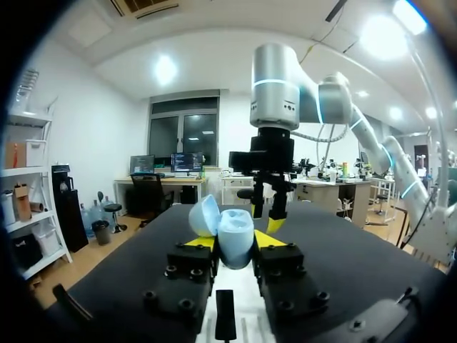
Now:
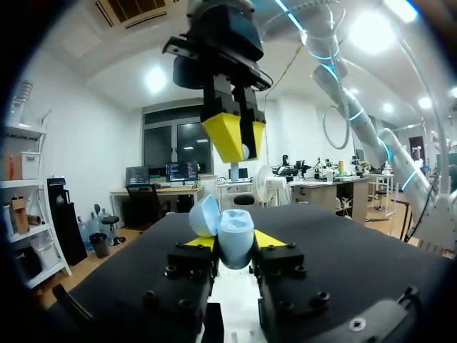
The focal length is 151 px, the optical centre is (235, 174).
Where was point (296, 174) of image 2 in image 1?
[300, 171]
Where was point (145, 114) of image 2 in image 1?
[152, 104]
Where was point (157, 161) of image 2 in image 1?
[162, 151]
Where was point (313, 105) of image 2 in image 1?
hidden
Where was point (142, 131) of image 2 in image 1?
[148, 121]
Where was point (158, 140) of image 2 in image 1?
[164, 130]
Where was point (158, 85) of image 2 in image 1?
[167, 76]
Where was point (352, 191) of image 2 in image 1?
[354, 193]
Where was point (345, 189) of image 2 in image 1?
[347, 190]
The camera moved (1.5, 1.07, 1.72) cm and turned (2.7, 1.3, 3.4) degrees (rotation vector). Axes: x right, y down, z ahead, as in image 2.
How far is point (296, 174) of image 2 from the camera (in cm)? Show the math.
Match in image 1: (300, 171)
Lens distortion: too large to triangulate
Estimated depth ~ 172.0 cm
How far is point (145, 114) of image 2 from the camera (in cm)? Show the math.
Match in image 1: (152, 104)
Lens distortion: too large to triangulate
Estimated depth ~ 281.4 cm
